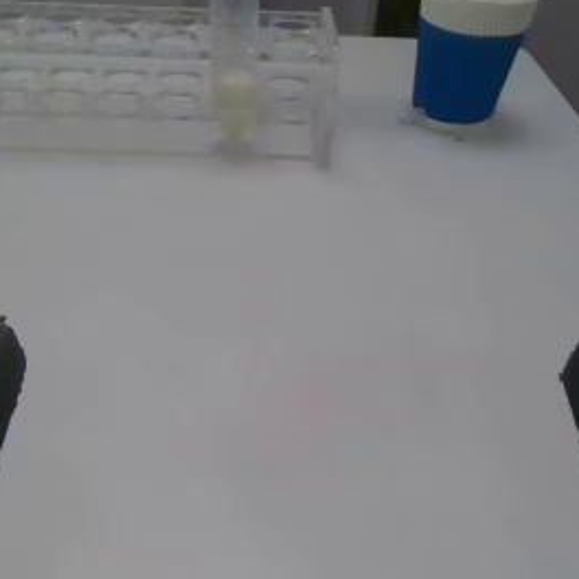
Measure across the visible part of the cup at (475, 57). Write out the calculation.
True size ≈ 6.3 cm
Edge pixels: (417, 52), (513, 61)
Size in pixels = √((513 - 417)² + (61 - 52)²) = 96 px
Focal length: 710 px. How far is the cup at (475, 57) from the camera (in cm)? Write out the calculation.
Distance from the camera = focal length × true size / size in pixels = 710 × 6.3 / 96 = 46.6 cm
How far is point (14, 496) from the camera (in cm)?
27.2
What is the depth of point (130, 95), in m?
0.475
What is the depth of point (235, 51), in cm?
43.8
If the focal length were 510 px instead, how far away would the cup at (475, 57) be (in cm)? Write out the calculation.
Distance from the camera = focal length × true size / size in pixels = 510 × 6.3 / 96 = 33.5 cm
